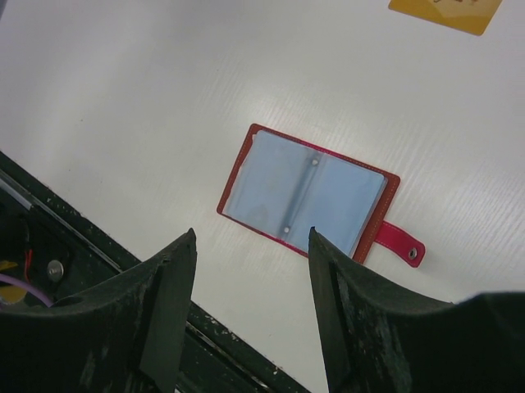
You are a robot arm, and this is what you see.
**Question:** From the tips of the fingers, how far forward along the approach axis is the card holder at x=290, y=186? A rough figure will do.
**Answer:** 13 centimeters

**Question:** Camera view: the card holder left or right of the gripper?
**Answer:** Right

